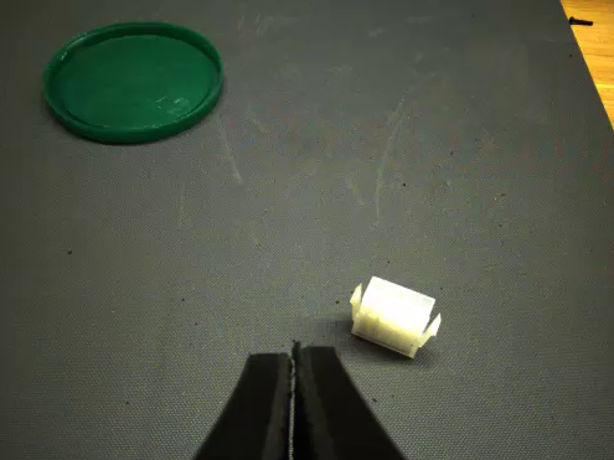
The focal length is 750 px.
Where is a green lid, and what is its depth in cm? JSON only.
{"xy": [133, 82], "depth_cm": 32.7}
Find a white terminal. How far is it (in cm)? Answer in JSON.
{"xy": [395, 316], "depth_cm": 23.5}
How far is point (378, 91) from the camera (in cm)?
32.9
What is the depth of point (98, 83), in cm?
32.7
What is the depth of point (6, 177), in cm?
29.7
